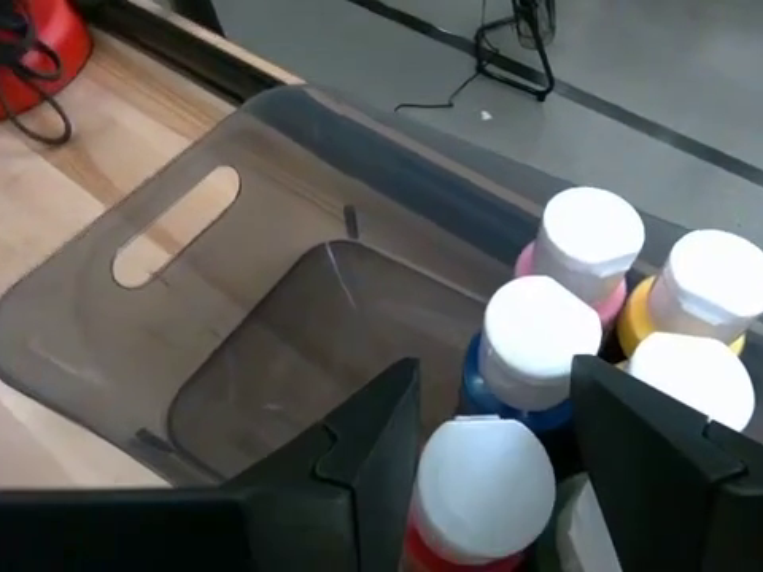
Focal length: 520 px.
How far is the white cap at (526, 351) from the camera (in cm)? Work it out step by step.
Real size: about 2.9 cm
Endpoints: (498, 397), (566, 289)
Size in the image = sqrt((566 - 498)^2 + (397 - 289)^2) = 128 px
Distance from the camera = focal length * real size / size in the image = 520 * 2.9 / 128 = 11.8 cm
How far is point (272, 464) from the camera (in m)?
0.062
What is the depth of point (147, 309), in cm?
23.4
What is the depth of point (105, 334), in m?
0.226
